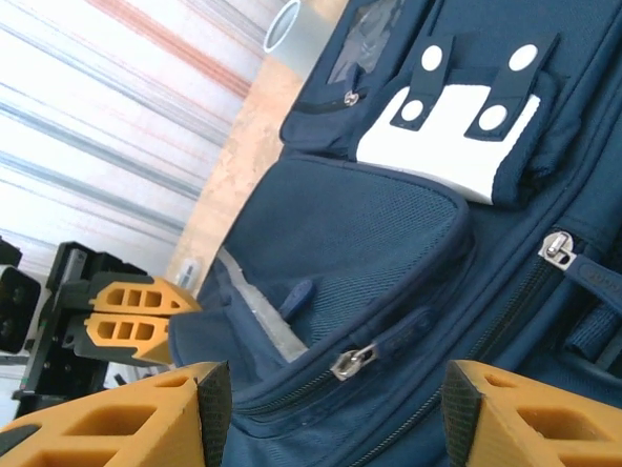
**Question:** The gripper should point straight at the backpack @ (484, 209). How far must it move in each in-plane direction? Give it in metres.
**Answer:** For a straight-on approach to the backpack @ (484, 209), shift the end effector 0.064 m to the right and 0.002 m up.

**Question:** Looking down the gripper's axis, how far ahead of the tips is the backpack @ (484, 209)? Give it in metres.
**Answer:** Along the tool axis, the backpack @ (484, 209) sits beyond the tool tip by 0.099 m.

**Question:** What's the lateral misalignment of the metal zipper slider @ (599, 281) relative to the jaws? Give it in metres.
**Answer:** To line the gripper up with the metal zipper slider @ (599, 281), it needs to move 0.089 m to the right.

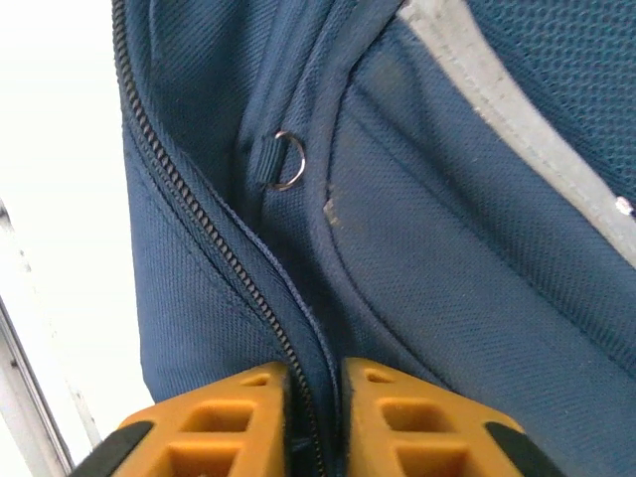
**Question:** The gripper should point straight at the backpack @ (392, 183). How far must it move in each in-plane direction? Give it in metres.
**Answer:** For a straight-on approach to the backpack @ (392, 183), shift the end effector 0.015 m to the right and 0.046 m up.

**Question:** Looking down the gripper's axis, how far ahead of the tips is the backpack @ (392, 183)? Give it in metres.
**Answer:** Along the tool axis, the backpack @ (392, 183) sits beyond the tool tip by 0.014 m.

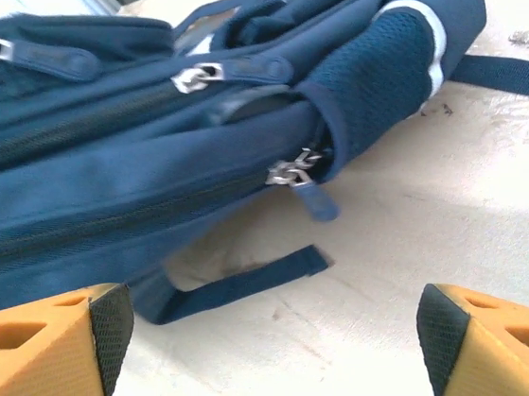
**Question:** The gripper should point straight at the short navy strap @ (503, 74). How far must it move in each in-plane direction? Give it in metres.
**Answer:** For a straight-on approach to the short navy strap @ (503, 74), shift the end effector 0.154 m to the right and 0.021 m up.

**Question:** Looking down the gripper's axis, how far ahead of the tips is the short navy strap @ (503, 74)? Give it in metres.
**Answer:** Along the tool axis, the short navy strap @ (503, 74) sits beyond the tool tip by 0.183 m.

